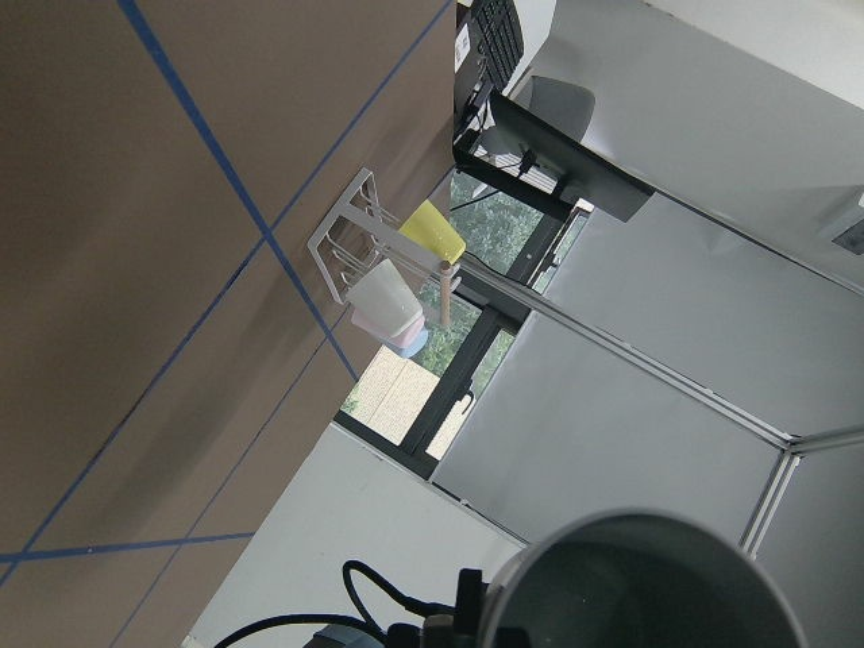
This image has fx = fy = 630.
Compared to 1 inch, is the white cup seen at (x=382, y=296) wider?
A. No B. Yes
B
